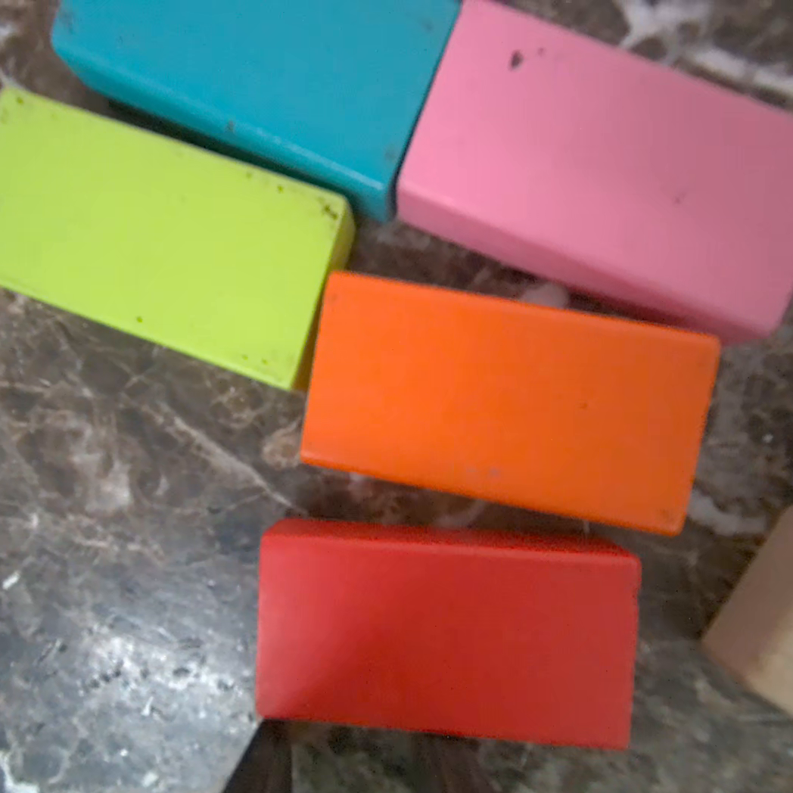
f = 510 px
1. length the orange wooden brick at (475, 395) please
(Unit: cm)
6.0 cm
